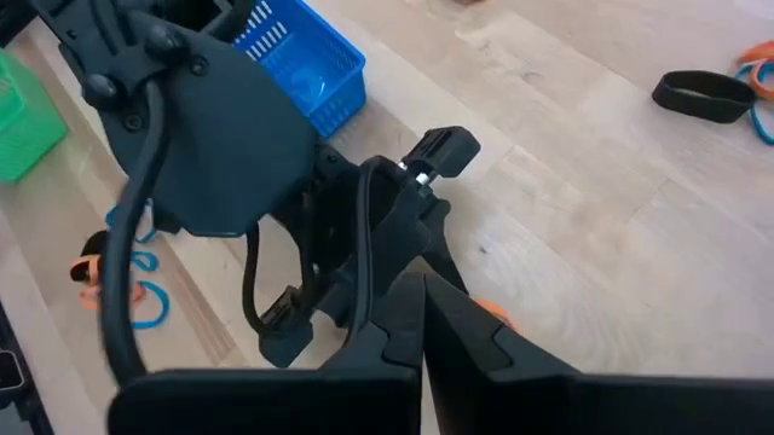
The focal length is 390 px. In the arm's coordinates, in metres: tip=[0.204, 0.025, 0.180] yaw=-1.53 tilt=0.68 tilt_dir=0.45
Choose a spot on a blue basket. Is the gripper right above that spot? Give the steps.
Blue basket: pixel (312, 61)
Spot straight below the gripper: (485, 310)
Offset right in the image ≈ -0.152 m
Offset up in the image ≈ 0.242 m
Image right, in the arm's axes = (cos(yaw), sin(yaw)) = (cos(-1.53), sin(-1.53)) = (0.041, -0.999)
Image up, in the arm's axes = (-sin(yaw), cos(yaw)) = (0.999, 0.041)
Move = offset right × image right + offset up × image up = -0.152 × (0.041, -0.999) + 0.242 × (0.999, 0.041) = (0.236, 0.162) m
New position = tip + move = (0.204, 0.025) + (0.236, 0.162) = (0.440, 0.187) m
Length of the move = √(0.236² + 0.162²) = 0.286 m
Lined up (within 0.02 m)? 0.286 ≥ 0.02, so no
